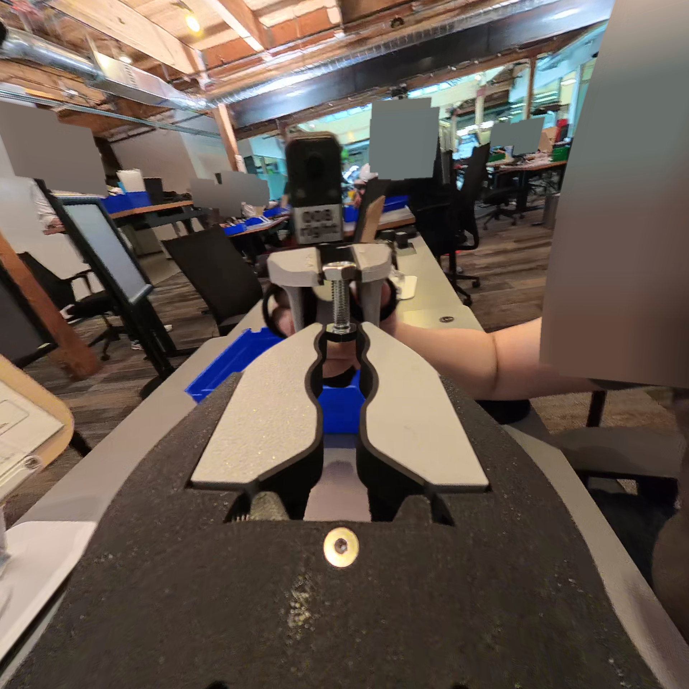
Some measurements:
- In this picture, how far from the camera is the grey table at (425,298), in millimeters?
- 920 mm
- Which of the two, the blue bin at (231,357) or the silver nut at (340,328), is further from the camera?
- the blue bin
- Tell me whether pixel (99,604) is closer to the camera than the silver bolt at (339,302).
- yep
